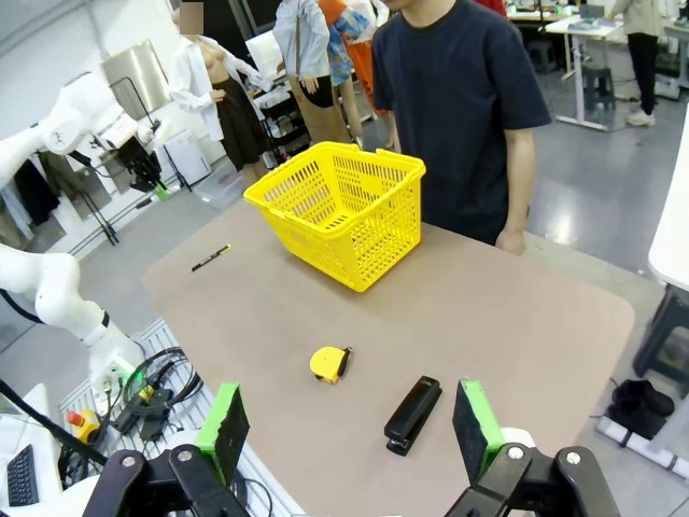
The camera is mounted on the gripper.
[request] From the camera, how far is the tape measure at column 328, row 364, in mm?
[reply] Roughly 644mm.
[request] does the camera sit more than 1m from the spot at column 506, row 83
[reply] Nope.
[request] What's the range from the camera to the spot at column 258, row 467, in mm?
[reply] Roughly 699mm.
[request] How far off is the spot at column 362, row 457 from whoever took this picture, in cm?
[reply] Roughly 52.6cm.
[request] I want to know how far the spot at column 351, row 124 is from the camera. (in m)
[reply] Roughly 2.916m.
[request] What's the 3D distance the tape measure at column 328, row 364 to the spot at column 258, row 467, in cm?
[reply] Roughly 28.4cm.
